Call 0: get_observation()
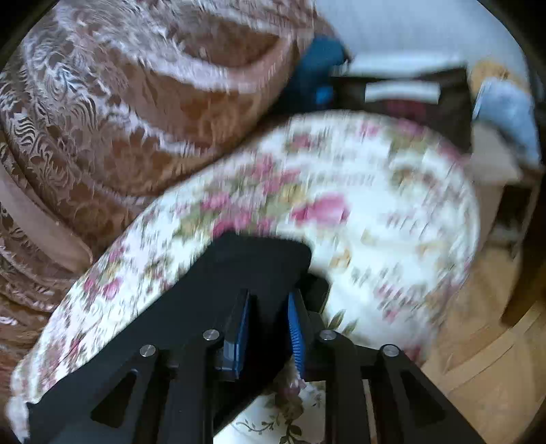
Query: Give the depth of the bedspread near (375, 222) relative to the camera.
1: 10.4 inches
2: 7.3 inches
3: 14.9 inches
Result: 2
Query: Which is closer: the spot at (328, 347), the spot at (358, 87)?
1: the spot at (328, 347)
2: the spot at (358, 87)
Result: 1
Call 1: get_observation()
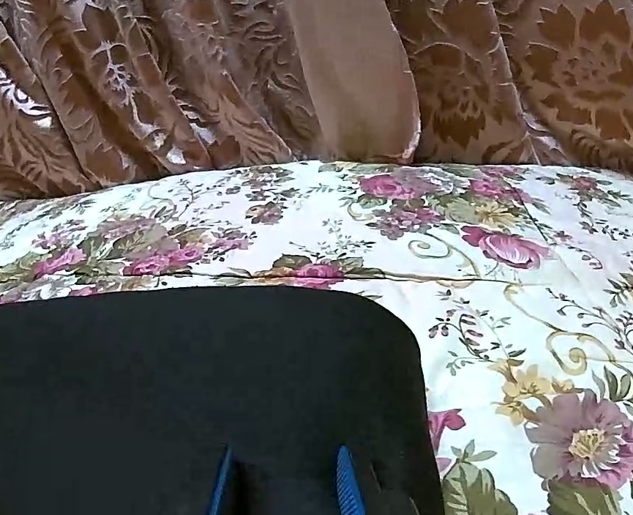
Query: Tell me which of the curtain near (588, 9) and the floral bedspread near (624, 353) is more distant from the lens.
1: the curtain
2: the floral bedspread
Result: 1
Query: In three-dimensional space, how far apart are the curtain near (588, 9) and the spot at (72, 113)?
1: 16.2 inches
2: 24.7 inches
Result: 2
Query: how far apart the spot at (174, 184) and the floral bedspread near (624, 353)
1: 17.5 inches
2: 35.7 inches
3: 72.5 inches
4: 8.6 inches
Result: 1
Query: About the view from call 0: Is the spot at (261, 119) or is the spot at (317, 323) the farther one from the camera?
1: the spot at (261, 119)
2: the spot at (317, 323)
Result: 1
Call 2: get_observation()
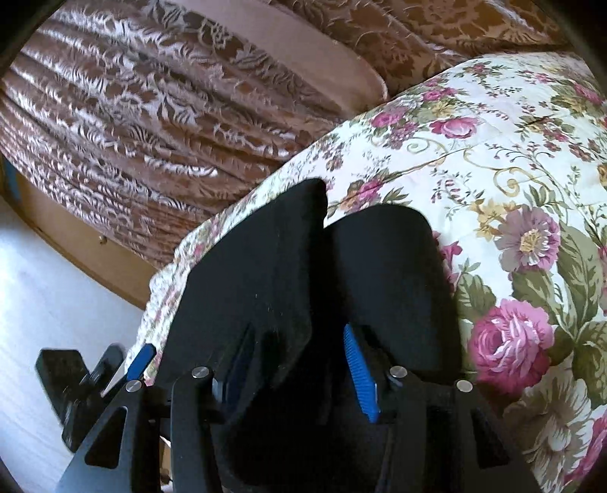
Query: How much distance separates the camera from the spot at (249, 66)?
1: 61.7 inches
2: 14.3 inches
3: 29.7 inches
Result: 2
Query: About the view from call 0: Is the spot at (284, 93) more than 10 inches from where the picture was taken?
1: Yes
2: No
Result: 1
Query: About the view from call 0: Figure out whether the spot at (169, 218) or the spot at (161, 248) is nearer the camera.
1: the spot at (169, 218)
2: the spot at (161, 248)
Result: 2
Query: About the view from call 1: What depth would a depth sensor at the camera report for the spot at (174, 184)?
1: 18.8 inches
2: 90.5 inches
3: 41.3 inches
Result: 1
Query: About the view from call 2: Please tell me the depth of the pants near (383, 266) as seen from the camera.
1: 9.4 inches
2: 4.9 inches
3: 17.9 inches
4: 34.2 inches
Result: 2
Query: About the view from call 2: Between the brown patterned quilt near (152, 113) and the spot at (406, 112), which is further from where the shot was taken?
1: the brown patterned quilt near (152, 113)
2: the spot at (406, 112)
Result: 1
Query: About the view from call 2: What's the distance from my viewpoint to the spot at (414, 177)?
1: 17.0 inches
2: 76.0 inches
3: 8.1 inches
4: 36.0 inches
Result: 3
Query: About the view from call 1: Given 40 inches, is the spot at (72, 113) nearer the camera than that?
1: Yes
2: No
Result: 1
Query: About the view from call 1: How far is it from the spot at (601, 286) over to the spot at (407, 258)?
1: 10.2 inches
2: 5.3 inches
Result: 2
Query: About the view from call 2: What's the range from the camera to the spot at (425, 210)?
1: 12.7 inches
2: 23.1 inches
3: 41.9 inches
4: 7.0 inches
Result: 4
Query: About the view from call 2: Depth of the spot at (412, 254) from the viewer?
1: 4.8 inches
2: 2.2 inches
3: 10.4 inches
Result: 1
